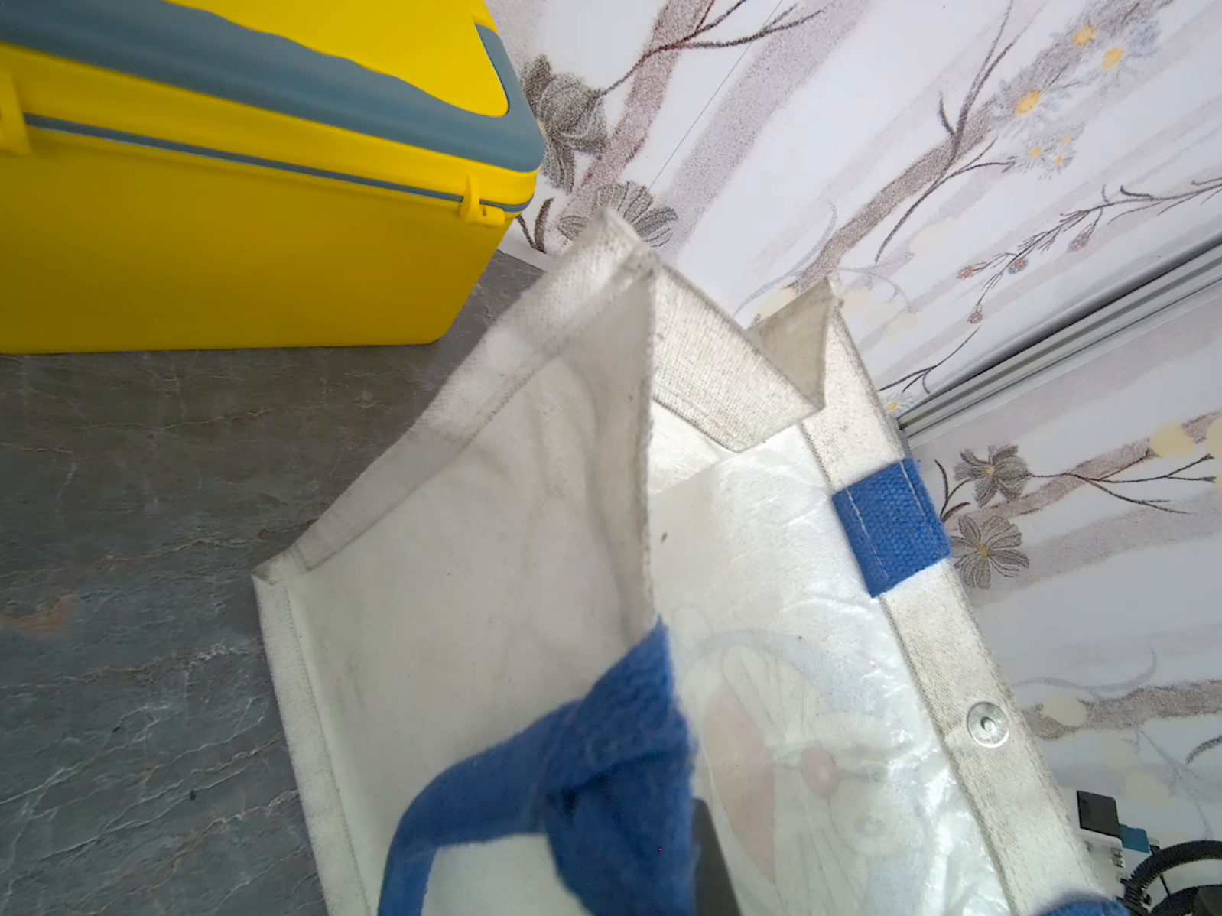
### Does the blue strap seen at x=887, y=514 surpass 5 centimetres in width?
no

### camera to the blue strap seen at x=887, y=514 distance pls
around 20.1 centimetres

